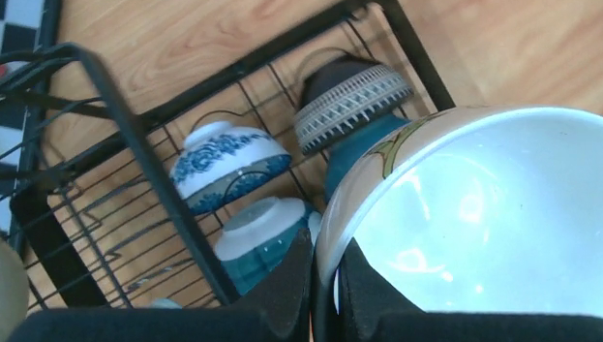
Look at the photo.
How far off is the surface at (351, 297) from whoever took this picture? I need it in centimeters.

About 8.4 centimeters.

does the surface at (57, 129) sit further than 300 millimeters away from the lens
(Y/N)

Y

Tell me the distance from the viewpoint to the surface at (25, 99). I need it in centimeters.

24.0 centimeters.

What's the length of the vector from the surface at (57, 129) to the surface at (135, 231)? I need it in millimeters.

Around 140 millimeters.

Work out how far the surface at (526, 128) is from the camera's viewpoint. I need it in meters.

Its depth is about 0.129 meters.

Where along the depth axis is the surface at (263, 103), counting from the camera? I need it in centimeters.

Around 42.7 centimeters.

